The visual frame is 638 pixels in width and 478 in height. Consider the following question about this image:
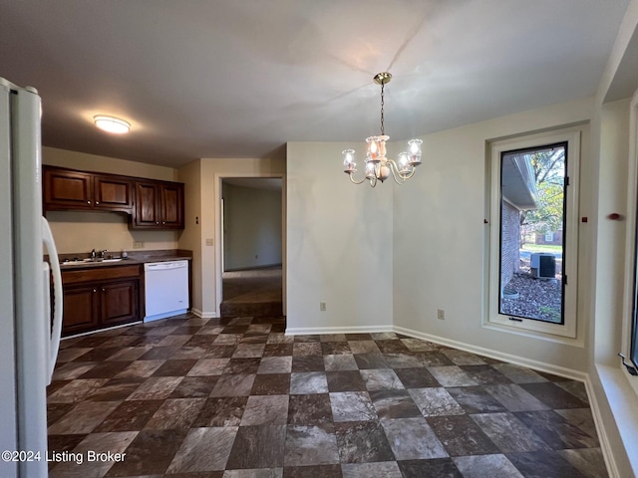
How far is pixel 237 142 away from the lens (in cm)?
337

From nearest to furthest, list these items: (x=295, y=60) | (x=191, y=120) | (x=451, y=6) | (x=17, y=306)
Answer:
(x=17, y=306), (x=451, y=6), (x=295, y=60), (x=191, y=120)

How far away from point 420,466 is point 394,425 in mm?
315

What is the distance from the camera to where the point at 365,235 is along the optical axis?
341cm

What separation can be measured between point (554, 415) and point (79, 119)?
16.7 ft

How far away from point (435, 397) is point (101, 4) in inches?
134

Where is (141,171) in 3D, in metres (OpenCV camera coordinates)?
(-3.09, -1.17, 4.35)

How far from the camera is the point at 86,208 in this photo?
3.60 meters

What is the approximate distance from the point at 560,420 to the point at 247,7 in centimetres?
336

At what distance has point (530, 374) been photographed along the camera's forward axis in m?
2.39

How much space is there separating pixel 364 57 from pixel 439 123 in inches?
59.9

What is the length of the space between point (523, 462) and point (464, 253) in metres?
1.88

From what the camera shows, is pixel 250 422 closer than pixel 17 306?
No

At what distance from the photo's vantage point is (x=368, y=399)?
81.0 inches

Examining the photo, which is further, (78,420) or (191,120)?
(191,120)

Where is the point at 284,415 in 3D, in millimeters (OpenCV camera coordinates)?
(-259, 1330, 1882)

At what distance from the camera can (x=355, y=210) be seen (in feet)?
11.1

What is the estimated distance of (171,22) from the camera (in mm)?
1434

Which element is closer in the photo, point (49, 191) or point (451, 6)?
point (451, 6)

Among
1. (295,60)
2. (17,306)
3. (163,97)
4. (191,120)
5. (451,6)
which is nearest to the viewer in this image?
(17,306)

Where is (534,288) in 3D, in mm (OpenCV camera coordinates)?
(2291, 524, 2656)

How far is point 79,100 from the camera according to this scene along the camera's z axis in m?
2.26

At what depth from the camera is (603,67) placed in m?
1.81
